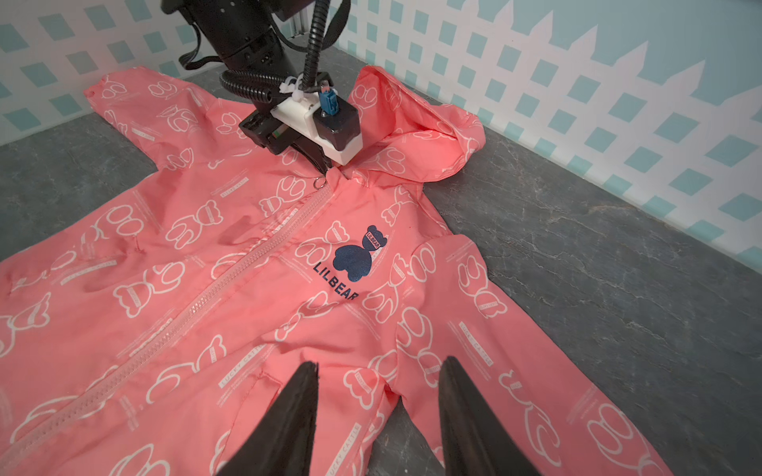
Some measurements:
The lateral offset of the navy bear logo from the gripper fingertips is 1.1 inches to the left.
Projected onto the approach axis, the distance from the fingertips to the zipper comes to 2.5 inches.
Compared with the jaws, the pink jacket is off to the left.
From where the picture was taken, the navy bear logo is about 12.3 inches away.
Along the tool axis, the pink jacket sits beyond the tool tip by 7.4 inches.
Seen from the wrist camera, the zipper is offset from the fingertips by 10.0 inches to the left.
